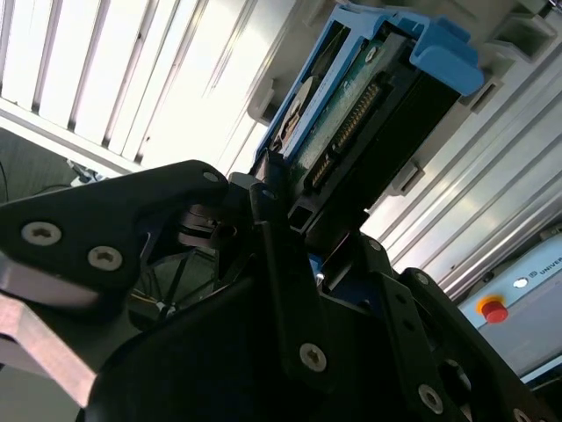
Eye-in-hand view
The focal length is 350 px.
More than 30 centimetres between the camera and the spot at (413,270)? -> no
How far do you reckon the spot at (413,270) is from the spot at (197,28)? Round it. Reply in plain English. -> Just about 32 centimetres.
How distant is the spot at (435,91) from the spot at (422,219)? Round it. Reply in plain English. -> Around 38 centimetres, point to point.
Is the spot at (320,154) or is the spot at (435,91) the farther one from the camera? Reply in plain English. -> That would be the spot at (320,154).
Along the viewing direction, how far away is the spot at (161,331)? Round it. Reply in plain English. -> That's 6 centimetres.
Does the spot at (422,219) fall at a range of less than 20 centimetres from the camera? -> no
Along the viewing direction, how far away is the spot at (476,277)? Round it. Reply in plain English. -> About 49 centimetres.
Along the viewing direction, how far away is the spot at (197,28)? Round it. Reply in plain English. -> About 34 centimetres.
